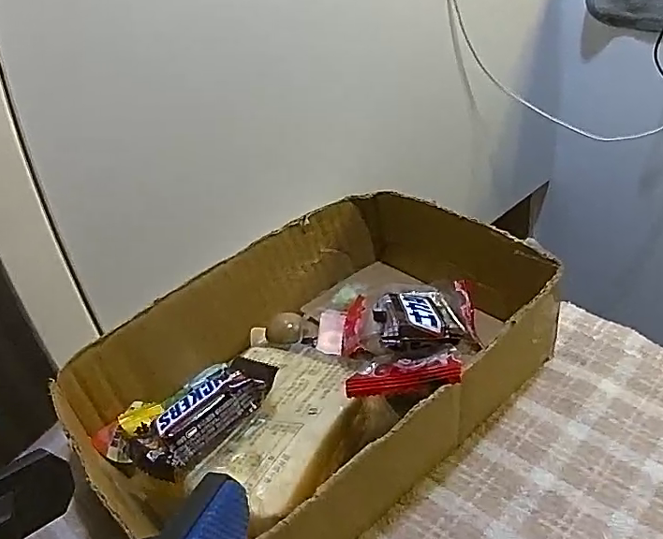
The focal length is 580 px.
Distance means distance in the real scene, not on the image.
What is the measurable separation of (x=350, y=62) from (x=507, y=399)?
30.5 centimetres

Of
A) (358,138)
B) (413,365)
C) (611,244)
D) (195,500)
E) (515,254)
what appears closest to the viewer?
(195,500)

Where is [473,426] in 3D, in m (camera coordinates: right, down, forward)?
(0.074, 0.083, 0.292)

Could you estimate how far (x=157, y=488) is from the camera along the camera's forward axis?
0.280m

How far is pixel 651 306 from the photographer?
0.740 meters

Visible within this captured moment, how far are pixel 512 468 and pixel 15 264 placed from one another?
31.1 centimetres

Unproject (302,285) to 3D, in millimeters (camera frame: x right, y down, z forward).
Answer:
(-20, 11, 404)

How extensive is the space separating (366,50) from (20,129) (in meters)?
0.291

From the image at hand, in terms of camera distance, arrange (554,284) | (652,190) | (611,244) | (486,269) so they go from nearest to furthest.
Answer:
(554,284) → (486,269) → (652,190) → (611,244)

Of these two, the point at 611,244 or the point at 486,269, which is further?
the point at 611,244

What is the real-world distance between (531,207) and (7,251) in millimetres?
713

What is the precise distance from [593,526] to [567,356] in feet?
0.394

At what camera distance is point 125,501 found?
26.3 centimetres

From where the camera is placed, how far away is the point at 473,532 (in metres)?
0.248

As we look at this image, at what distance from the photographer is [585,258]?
80.1cm

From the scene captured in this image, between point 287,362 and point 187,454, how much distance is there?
0.270ft

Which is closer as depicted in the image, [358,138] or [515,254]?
[515,254]

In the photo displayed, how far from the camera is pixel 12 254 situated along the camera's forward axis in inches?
12.40

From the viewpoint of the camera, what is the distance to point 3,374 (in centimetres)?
45.4

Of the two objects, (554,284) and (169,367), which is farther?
(169,367)

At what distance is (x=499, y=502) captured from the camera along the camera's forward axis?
0.258 m

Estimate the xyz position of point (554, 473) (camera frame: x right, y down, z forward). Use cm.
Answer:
(11.1, 10.4, 26.5)

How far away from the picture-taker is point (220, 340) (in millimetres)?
372
